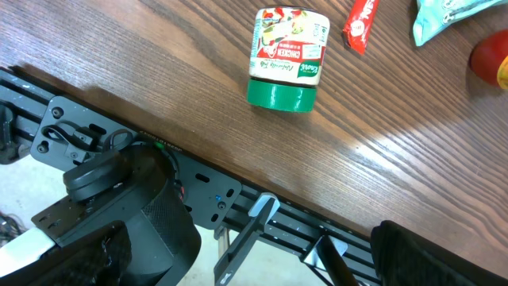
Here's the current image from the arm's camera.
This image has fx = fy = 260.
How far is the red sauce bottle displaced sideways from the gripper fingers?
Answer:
26.5 cm right
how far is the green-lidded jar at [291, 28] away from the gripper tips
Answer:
approximately 17.1 cm
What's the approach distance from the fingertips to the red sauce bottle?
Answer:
approximately 23.2 cm
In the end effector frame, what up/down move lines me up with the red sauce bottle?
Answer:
3.4 cm up
